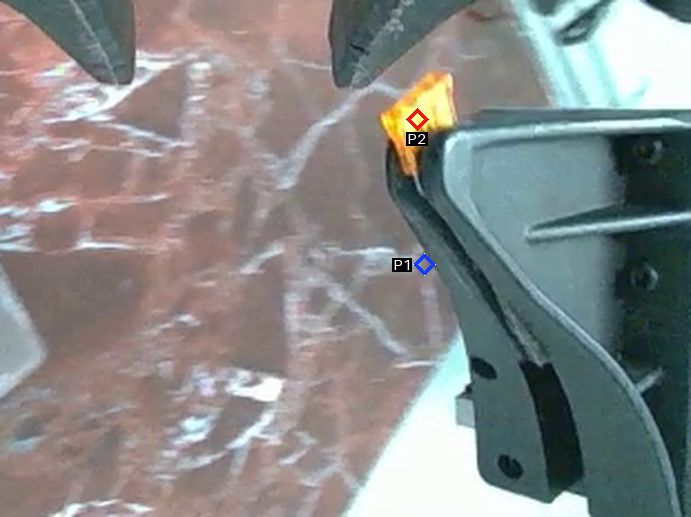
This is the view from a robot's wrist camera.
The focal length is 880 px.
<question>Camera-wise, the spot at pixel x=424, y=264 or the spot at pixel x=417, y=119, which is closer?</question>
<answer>spot at pixel x=417, y=119</answer>
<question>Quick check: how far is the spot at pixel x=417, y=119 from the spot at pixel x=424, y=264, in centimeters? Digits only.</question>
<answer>46.4</answer>
